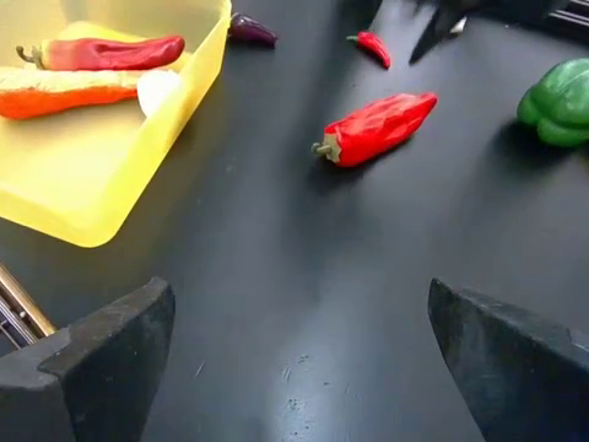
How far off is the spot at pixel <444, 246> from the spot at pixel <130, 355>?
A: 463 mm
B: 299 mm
B

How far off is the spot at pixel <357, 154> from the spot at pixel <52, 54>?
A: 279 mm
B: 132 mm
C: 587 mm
A

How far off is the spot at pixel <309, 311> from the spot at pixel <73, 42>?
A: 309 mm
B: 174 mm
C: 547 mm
A

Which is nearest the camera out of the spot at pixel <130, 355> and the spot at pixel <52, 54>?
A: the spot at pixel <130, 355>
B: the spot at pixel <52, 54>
A

